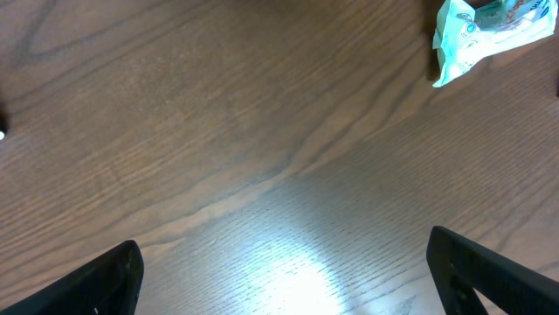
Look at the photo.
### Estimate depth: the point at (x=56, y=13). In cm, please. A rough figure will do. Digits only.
28

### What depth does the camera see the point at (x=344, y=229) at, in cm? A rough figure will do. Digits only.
30

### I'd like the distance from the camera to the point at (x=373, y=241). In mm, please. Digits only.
306

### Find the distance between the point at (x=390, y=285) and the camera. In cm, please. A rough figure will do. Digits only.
31

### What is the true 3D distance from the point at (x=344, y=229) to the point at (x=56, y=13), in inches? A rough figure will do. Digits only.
14

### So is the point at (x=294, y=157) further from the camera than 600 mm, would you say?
No.

